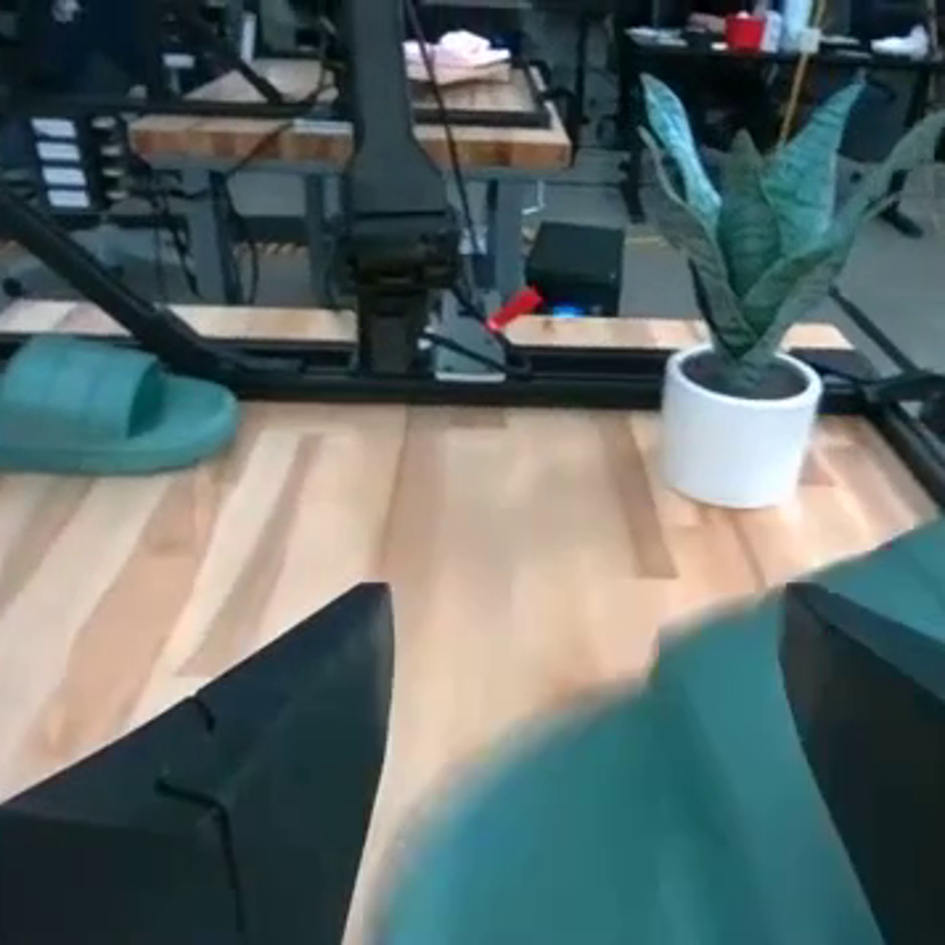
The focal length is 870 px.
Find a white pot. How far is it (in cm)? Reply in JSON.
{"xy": [734, 440], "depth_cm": 52.6}
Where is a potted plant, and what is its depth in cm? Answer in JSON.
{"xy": [763, 228], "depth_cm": 48.5}
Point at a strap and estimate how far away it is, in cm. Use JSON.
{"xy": [83, 385], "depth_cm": 53.5}
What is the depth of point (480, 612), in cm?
45.3
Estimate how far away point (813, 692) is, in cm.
9.8
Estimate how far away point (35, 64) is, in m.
1.65
